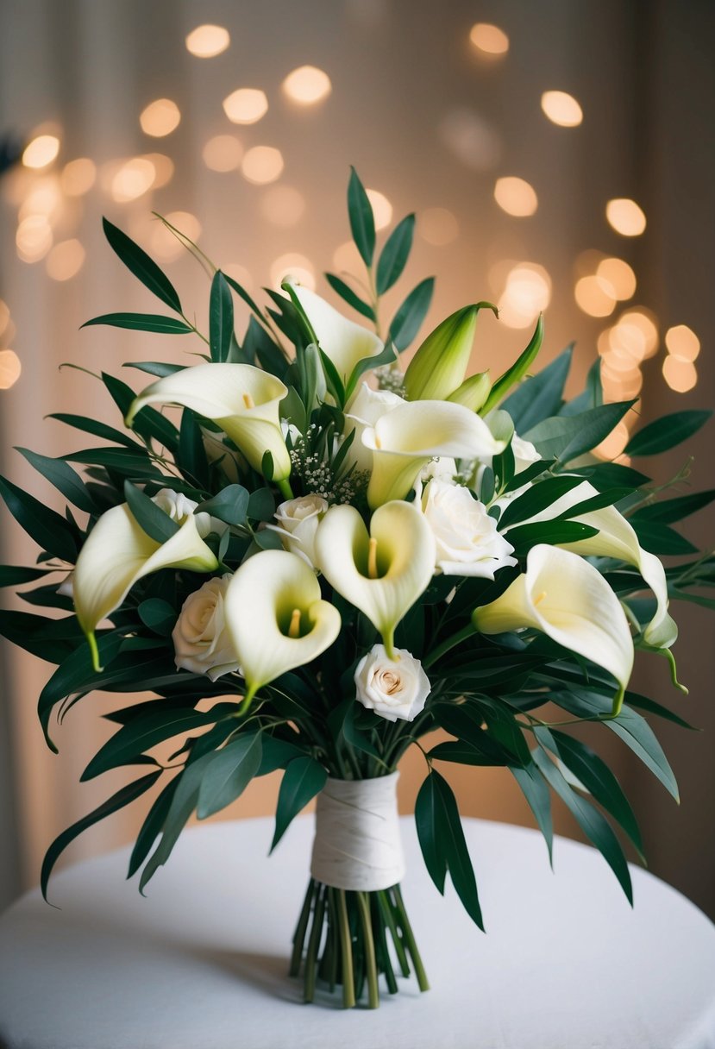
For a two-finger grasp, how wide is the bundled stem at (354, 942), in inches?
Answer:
About 4.1 inches.
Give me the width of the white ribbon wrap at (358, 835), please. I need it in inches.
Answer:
It's about 2.6 inches across.
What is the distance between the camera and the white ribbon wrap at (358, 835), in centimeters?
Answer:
Maybe 116.7 centimeters.
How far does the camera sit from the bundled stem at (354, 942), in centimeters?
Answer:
Somewhere near 119.3 centimeters.
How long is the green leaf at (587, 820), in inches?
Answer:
Somewhere around 5.4 inches.
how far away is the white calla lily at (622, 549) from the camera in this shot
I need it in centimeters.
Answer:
The white calla lily at (622, 549) sits about 105.3 centimeters away.
